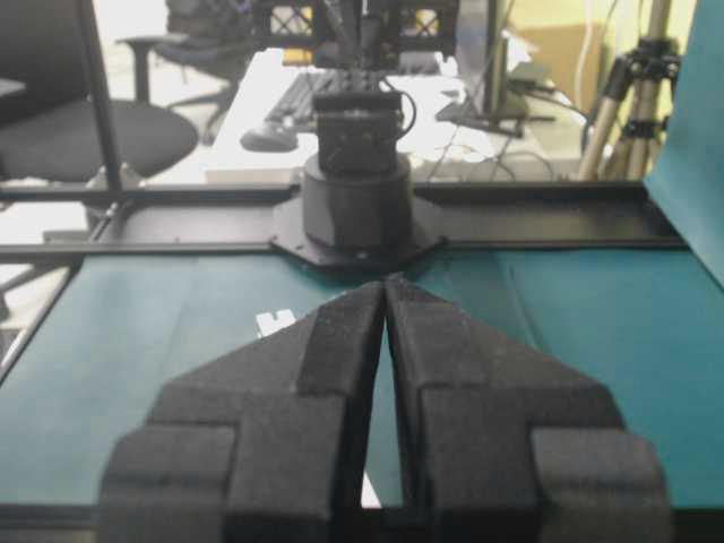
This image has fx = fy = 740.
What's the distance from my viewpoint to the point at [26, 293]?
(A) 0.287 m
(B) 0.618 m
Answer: B
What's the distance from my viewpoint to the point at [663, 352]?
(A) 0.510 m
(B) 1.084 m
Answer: A
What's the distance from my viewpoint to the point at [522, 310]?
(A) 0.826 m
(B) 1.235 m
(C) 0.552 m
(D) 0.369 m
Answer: C
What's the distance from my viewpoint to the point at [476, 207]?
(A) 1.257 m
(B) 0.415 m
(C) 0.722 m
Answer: C
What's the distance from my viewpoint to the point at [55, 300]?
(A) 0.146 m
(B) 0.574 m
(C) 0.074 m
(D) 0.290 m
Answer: B
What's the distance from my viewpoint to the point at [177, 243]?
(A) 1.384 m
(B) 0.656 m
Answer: B
